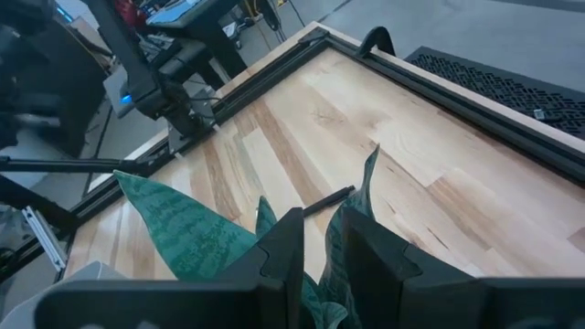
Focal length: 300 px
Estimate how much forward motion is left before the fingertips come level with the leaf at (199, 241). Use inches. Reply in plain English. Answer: Roughly 1.5 in.
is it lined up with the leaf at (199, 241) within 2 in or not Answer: no
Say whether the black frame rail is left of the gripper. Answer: no
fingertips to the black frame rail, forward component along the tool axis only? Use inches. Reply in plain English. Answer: Around 7.4 in to go.
